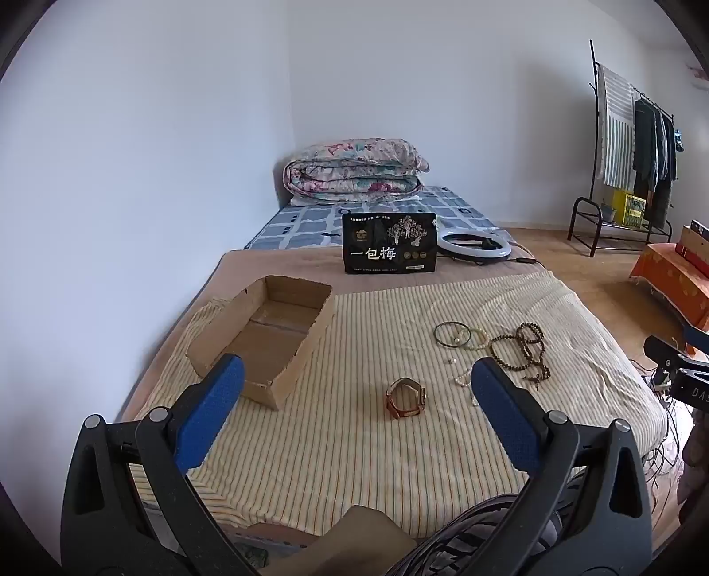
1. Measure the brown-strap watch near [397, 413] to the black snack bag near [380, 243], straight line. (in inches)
~16.9 in
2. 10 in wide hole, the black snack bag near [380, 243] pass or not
yes
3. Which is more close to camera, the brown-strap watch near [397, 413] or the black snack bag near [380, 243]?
The brown-strap watch is the nearer one.
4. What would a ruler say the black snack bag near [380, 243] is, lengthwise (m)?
Looks like 0.235 m.
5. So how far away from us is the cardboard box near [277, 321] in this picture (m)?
Its depth is about 0.519 m.
